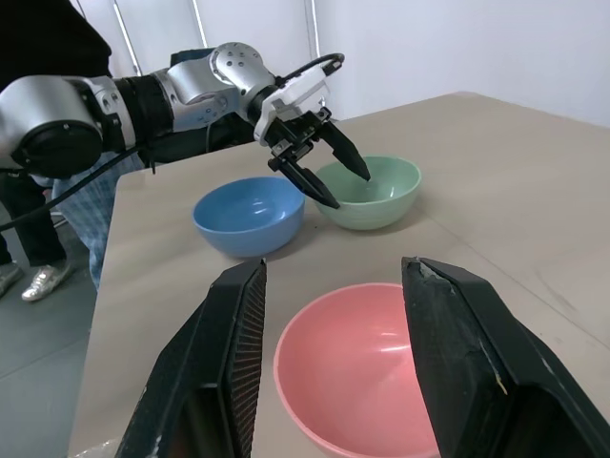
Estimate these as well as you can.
1. Which of the point at (370, 418) or the point at (183, 66) is the shorter distance from the camera?
the point at (370, 418)
2. Which is nearer to the camera, would you say: the point at (182, 115) or the point at (235, 279)?
the point at (235, 279)
3. Which is at less depth: the point at (331, 228) or the point at (155, 97)?
the point at (155, 97)
4. Please report the distance between the lens and the point at (321, 260).
41.2 cm
